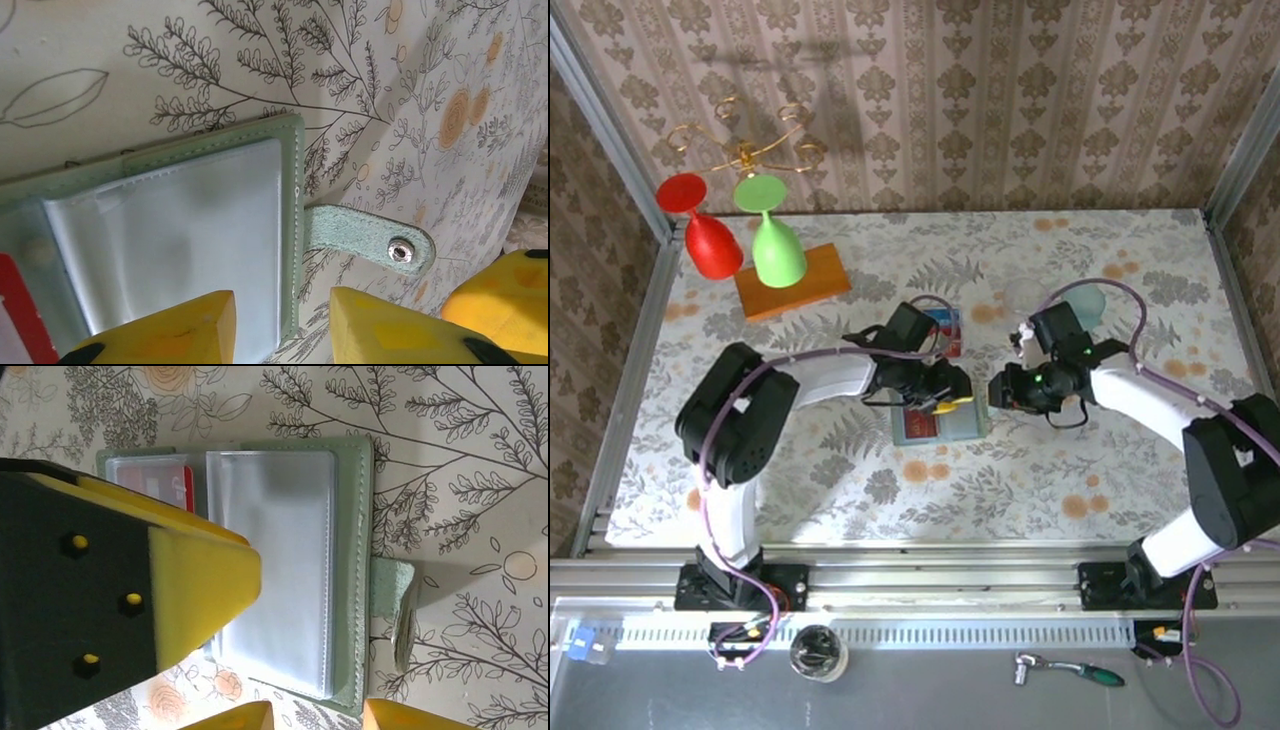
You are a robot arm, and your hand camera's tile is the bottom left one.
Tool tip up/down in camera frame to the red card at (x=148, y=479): Up.
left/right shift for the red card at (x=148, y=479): Left: 7.9 cm.
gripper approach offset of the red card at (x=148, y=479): 12.3 cm.
